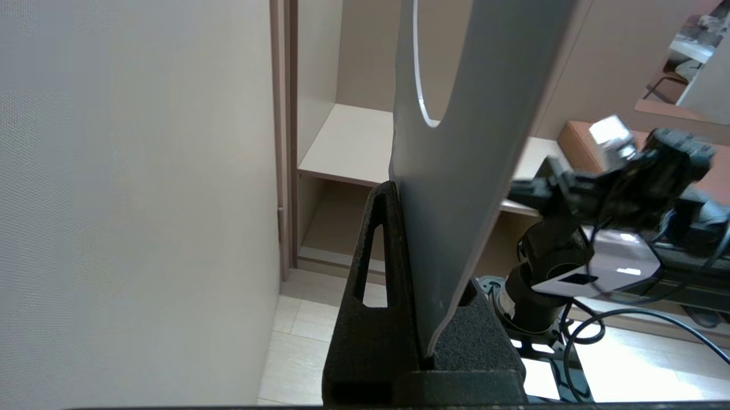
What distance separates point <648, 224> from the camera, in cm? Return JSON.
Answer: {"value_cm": 38.6}
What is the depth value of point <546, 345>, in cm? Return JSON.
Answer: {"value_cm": 54.0}
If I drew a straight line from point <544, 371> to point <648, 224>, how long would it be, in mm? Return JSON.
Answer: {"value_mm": 264}
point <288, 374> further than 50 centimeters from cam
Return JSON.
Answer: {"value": true}
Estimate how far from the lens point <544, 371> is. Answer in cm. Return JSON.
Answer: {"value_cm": 52.8}
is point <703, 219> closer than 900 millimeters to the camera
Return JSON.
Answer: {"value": true}
